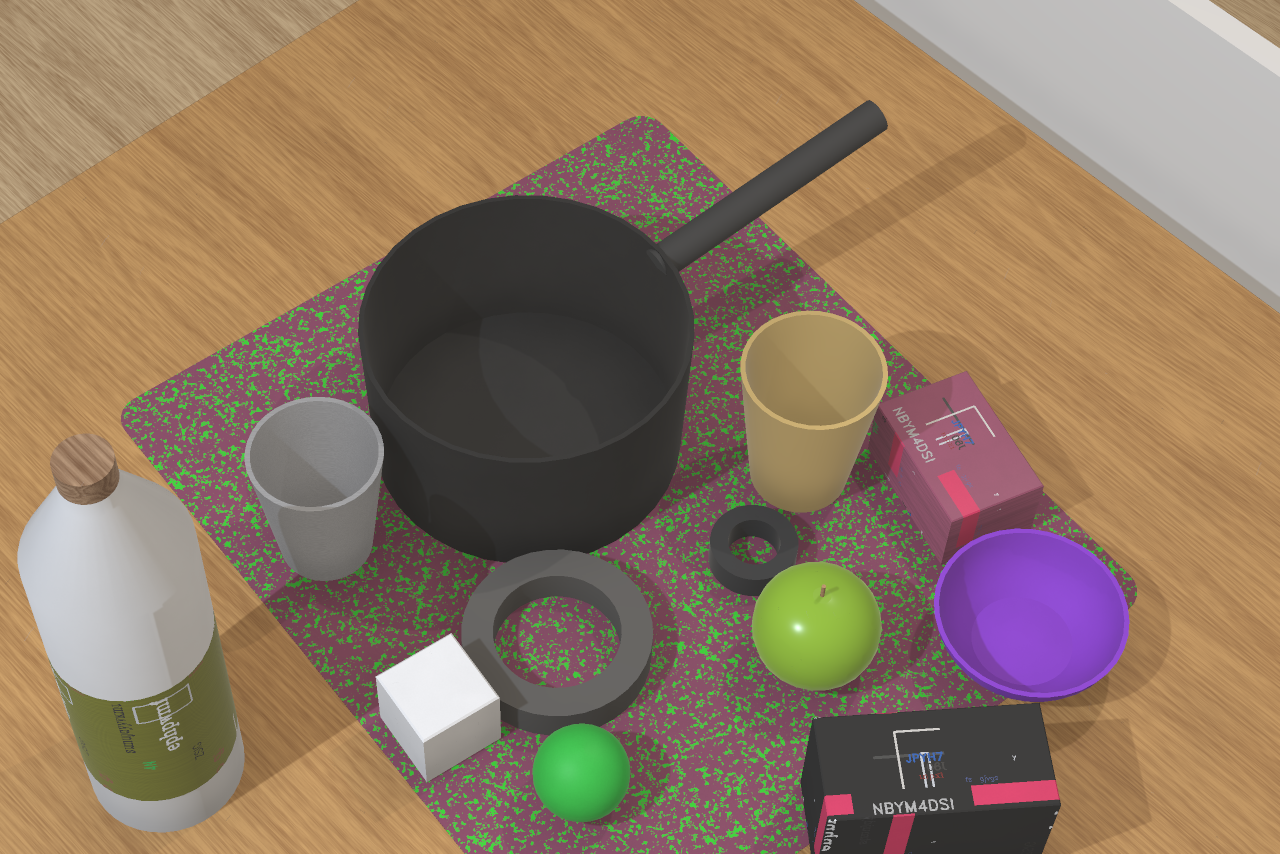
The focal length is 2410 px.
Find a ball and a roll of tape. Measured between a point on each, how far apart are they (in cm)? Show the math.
Ball: at (581, 772), depth ≈ 133.2 cm
Roll of tape: at (751, 526), depth ≈ 147.7 cm
Gap across the image ≈ 16.5 cm
Depth gap = 147.7 - 133.2 = 14.5 cm
Total distance = sqrt(gap across the image^2 + depth gap^2) = sqrt(16.5^2 + 14.5^2) = 22.0 cm
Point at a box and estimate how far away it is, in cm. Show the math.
Position in the image: (953, 464)
Edge pixels: (909, 392), (995, 530)
Span in the image = sqrt((995 - 909)^2 + (530 - 392)^2) = 163 px
True span ≈ 10.1 cm
Distance = focal length * true span / span in the image = 2410 * 10.1 / 163 = 149.3 cm
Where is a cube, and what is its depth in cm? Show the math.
Position in the image: (439, 707)
Edge pixels: (409, 657), (469, 756)
Span in the image = sqrt((469 - 409)^2 + (756 - 657)^2) = 116 px
True span ≈ 6.8 cm
Distance = focal length * true span / span in the image = 2410 * 6.8 / 116 = 141.3 cm
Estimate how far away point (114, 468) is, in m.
1.133
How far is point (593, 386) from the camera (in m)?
1.543
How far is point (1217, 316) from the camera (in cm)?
159.8
